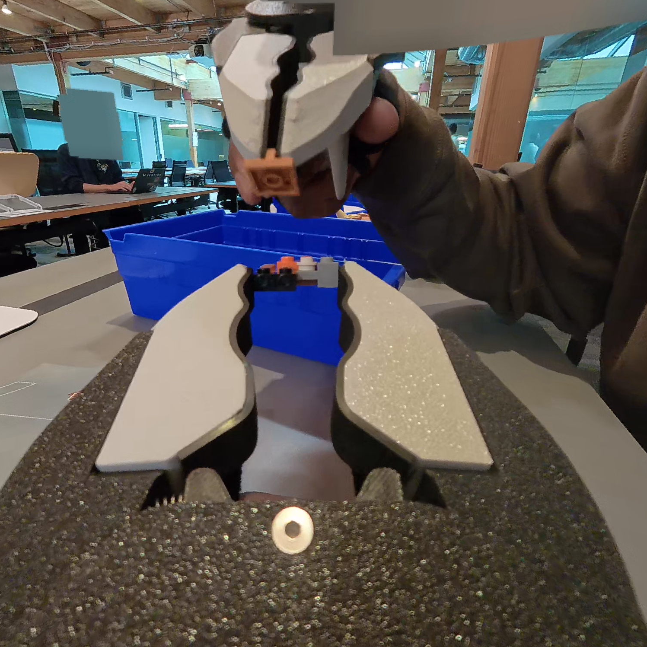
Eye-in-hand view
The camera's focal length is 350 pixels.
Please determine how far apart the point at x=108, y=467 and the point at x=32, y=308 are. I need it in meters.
0.475
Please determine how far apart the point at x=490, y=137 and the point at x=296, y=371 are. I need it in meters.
1.668
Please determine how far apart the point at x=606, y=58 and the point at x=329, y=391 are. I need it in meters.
6.475
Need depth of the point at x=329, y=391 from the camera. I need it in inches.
11.5
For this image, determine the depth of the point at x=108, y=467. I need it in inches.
2.4
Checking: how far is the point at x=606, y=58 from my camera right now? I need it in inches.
175.4
